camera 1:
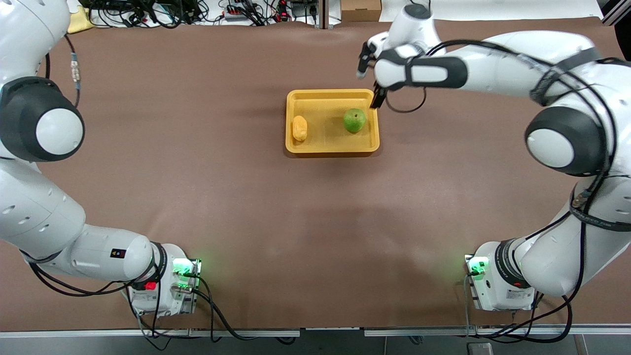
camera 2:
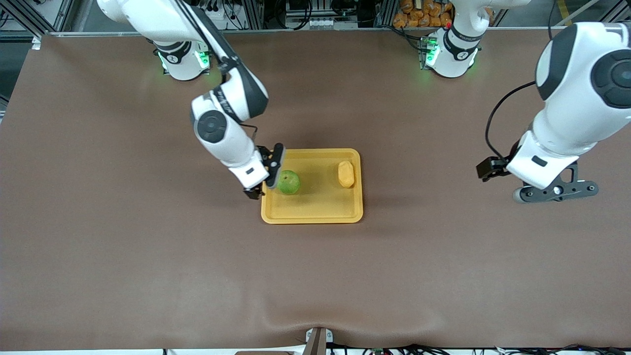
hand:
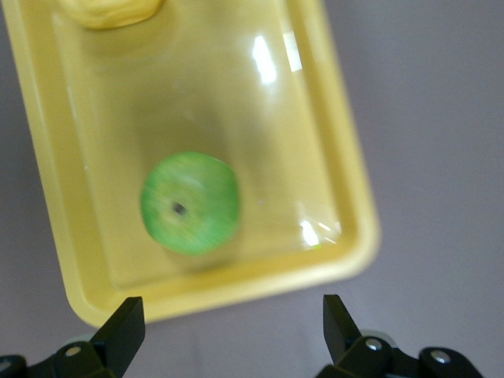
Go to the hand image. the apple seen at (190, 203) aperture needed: 71 mm.
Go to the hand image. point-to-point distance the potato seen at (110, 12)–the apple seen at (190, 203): 195 mm.
